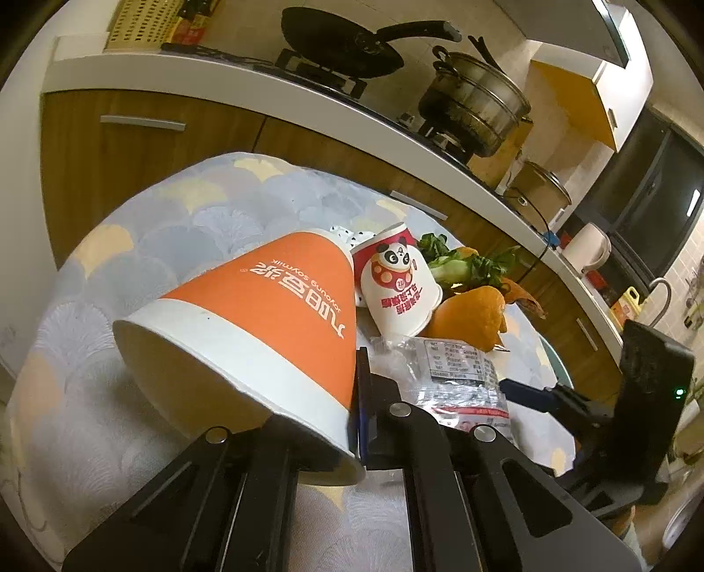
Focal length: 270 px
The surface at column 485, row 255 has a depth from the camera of 64 cm.
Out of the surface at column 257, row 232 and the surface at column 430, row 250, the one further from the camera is the surface at column 430, row 250.
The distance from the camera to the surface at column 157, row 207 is 16 cm.
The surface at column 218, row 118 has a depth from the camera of 27 cm.
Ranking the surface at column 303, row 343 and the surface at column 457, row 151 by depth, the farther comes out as the surface at column 457, row 151.
